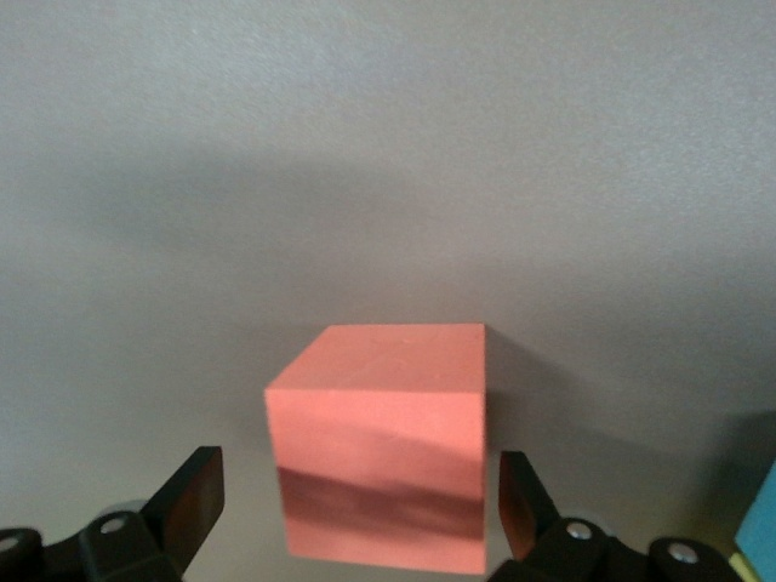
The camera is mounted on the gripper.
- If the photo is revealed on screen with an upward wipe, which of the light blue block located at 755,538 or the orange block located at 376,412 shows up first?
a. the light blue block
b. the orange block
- a
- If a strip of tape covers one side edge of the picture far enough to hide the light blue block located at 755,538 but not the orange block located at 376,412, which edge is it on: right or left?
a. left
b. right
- b
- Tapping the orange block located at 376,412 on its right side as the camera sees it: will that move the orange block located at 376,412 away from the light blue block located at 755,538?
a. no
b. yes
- b
